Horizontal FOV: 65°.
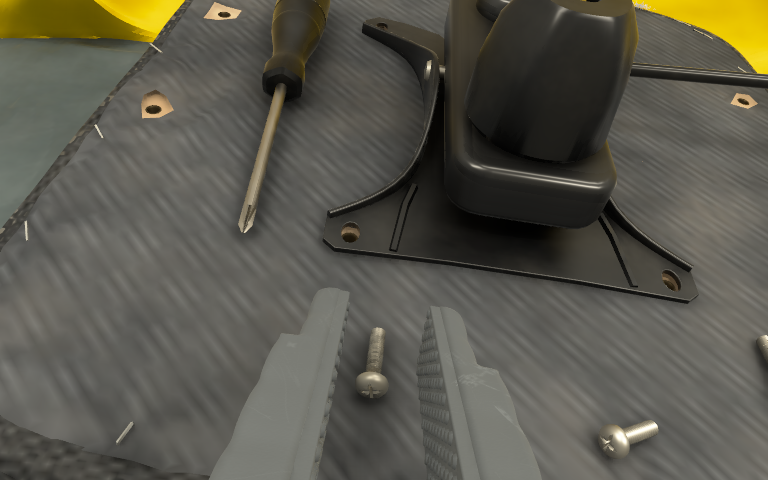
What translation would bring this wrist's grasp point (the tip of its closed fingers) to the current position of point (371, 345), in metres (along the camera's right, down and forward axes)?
(-0.005, 0.009, 0.025)

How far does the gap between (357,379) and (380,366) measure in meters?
0.011

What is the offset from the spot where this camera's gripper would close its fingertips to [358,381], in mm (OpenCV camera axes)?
(-9, 20, 11)

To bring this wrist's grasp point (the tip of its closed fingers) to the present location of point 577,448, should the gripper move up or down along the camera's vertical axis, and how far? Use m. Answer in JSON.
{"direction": "down", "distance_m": 0.045}

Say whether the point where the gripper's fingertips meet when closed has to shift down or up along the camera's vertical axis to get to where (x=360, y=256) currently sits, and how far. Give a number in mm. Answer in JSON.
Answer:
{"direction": "up", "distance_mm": 24}

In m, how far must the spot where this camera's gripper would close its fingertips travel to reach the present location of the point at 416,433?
0.041

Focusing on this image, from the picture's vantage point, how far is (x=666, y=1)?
0.590 m

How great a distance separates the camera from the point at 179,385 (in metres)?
0.216

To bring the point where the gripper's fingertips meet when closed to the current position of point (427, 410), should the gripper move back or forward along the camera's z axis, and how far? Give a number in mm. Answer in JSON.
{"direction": "back", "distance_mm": 44}

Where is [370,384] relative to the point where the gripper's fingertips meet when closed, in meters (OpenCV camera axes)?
(-0.005, 0.021, 0.009)

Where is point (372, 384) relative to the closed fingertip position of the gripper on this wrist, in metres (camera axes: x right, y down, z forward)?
(-0.004, 0.021, 0.009)

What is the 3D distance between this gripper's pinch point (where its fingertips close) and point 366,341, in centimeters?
3.6

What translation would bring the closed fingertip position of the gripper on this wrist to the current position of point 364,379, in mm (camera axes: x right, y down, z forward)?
(-7, 19, 9)

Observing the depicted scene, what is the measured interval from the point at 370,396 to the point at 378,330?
28 mm

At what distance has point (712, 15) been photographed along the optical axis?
0.597 metres

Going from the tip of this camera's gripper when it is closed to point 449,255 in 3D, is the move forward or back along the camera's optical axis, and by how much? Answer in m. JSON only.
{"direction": "forward", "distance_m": 0.068}

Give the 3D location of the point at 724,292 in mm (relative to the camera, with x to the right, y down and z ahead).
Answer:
(162, 25, 287)

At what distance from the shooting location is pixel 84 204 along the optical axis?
0.269 meters

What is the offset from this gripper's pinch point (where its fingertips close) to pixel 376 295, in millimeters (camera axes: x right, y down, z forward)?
(-3, -7, 50)
